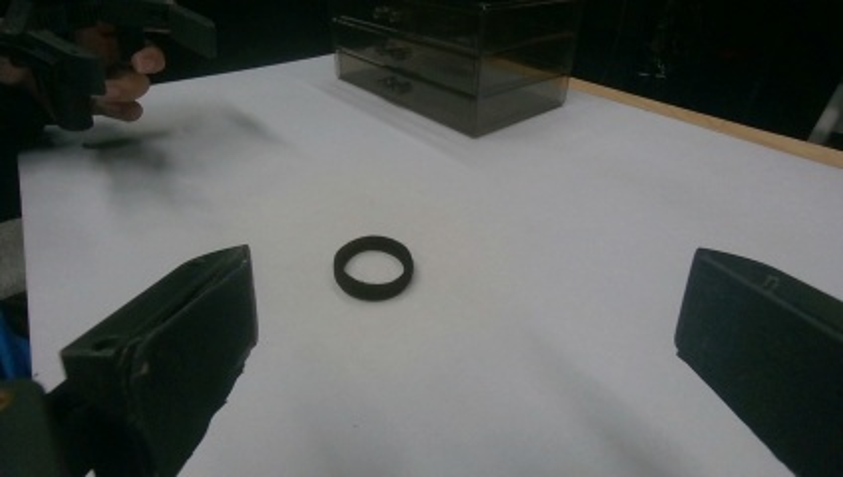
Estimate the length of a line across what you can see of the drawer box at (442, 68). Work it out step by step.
Physical size ≈ 25.8 cm
Endpoints: (337, 68), (571, 68)
Size in the image = 571 − 337 = 234 px
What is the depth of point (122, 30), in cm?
32.2
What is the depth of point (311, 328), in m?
0.20
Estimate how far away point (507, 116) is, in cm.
39.0
